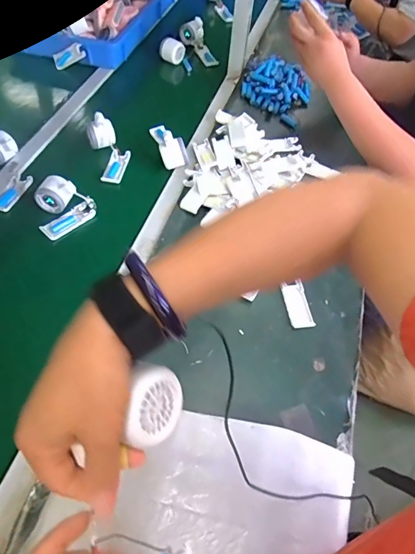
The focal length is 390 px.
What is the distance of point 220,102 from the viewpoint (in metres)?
1.041

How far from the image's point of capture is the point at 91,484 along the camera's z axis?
0.816 ft

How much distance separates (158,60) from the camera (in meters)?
1.149

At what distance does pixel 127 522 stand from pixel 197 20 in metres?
1.264

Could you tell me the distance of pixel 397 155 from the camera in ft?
2.780

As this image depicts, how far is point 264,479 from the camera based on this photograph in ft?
1.737

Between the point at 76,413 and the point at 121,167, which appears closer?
the point at 76,413

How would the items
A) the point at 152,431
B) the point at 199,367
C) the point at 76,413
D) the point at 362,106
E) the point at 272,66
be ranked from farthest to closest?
the point at 272,66, the point at 362,106, the point at 199,367, the point at 152,431, the point at 76,413

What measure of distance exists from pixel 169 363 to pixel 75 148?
1.990ft

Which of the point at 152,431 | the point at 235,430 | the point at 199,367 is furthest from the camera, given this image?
the point at 199,367

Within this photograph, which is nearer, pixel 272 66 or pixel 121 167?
pixel 121 167

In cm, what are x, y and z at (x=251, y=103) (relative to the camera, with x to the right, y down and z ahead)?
(11.9, -46.5, 104.2)

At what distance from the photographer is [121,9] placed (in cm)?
111.5

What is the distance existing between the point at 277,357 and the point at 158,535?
0.998ft

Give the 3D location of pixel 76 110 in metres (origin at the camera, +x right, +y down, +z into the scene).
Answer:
(-0.341, -0.433, 1.009)

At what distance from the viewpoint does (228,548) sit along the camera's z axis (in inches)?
19.10

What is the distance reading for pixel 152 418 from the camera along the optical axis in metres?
0.275

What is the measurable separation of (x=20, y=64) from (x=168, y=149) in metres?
0.669

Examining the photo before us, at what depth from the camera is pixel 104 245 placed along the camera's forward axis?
0.948m

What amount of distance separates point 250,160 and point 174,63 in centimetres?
49.1

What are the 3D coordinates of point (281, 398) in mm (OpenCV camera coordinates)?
(115, 190, 606)

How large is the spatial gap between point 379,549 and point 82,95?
111.5 cm

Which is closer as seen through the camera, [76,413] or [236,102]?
[76,413]
